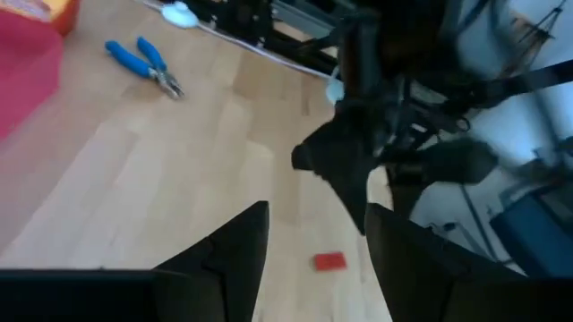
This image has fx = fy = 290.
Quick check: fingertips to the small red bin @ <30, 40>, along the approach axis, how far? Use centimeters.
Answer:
28.4
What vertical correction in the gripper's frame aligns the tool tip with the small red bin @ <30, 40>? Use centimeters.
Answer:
up 7.7
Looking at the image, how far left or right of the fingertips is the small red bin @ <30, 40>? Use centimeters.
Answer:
left 32.7
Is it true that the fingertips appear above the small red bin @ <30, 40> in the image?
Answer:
no
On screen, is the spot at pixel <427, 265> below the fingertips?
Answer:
yes
